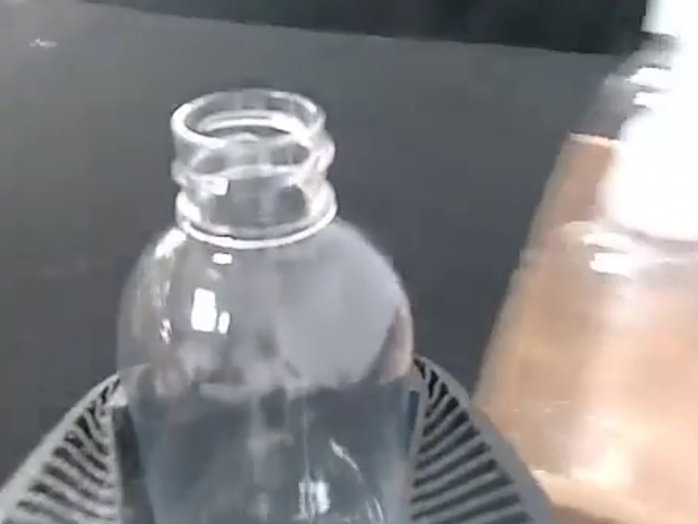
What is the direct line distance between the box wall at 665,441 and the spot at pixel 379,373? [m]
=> 0.142
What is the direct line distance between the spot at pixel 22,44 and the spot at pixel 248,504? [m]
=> 0.369
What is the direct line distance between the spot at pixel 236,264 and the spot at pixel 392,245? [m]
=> 0.164
